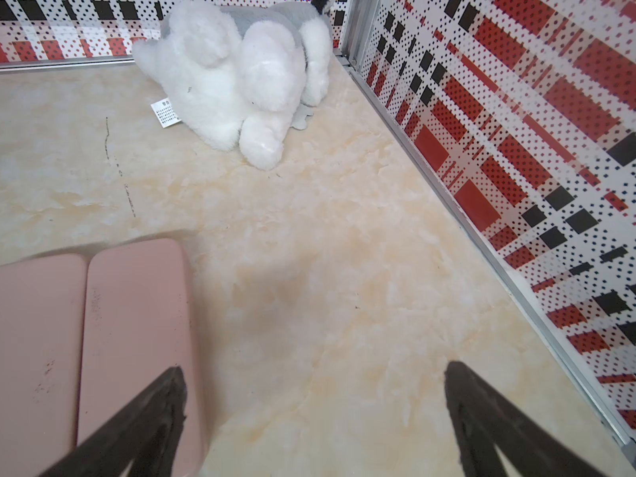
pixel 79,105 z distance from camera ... 33.8 cm.
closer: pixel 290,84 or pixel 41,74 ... Pixel 290,84.
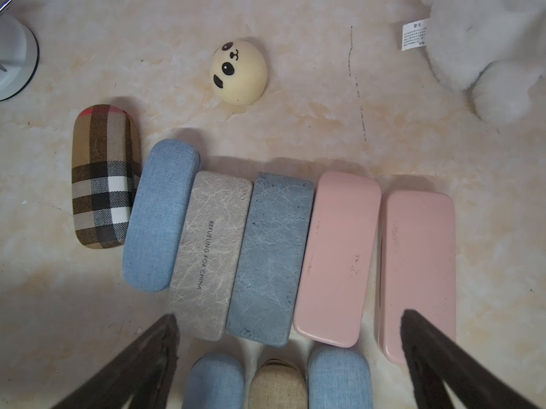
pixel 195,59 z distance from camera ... 32.8 cm.
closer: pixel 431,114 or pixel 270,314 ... Pixel 270,314.
